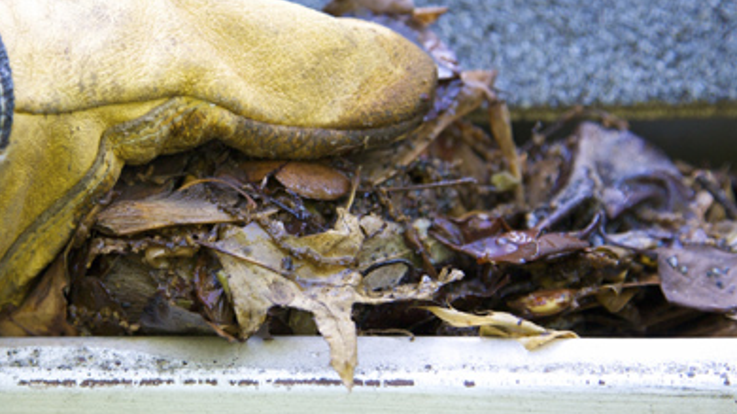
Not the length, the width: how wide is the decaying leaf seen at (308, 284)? 51 millimetres
